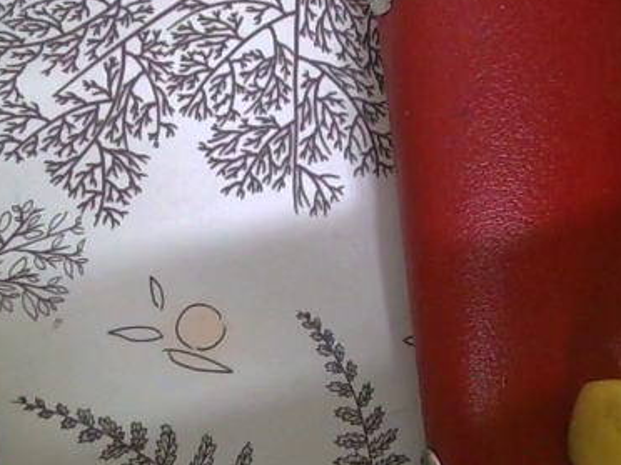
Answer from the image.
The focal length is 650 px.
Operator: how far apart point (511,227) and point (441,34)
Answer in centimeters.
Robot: 2.9 centimeters
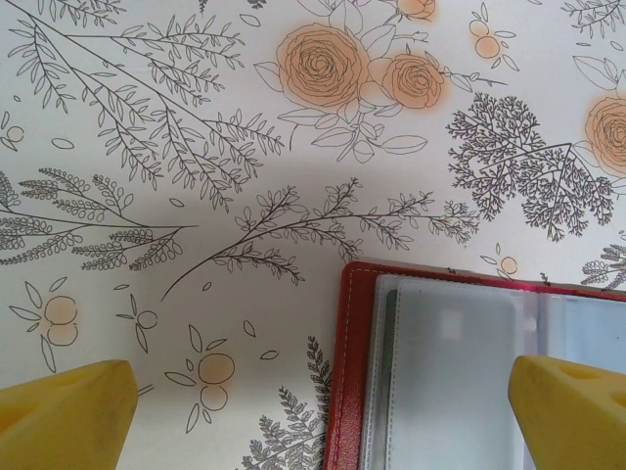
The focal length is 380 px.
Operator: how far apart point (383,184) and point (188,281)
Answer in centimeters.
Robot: 8.6 centimeters
